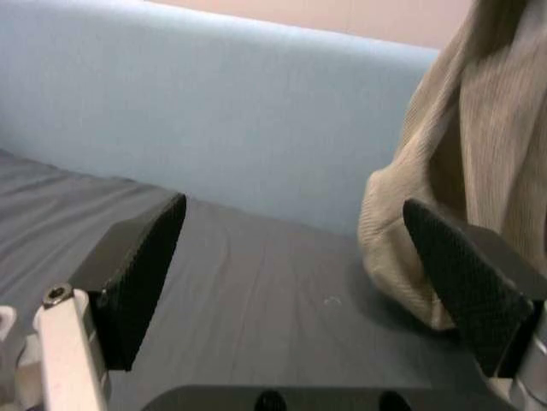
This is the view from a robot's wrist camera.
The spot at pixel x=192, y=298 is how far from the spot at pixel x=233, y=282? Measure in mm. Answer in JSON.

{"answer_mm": 73}

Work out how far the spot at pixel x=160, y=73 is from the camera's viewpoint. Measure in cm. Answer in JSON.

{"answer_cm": 71.5}

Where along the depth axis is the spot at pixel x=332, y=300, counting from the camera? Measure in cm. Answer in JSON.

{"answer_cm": 47.3}

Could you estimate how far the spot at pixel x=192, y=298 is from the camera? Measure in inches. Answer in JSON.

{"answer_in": 17.3}

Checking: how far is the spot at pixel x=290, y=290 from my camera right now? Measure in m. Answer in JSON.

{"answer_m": 0.480}

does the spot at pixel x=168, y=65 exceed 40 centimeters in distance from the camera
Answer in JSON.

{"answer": true}

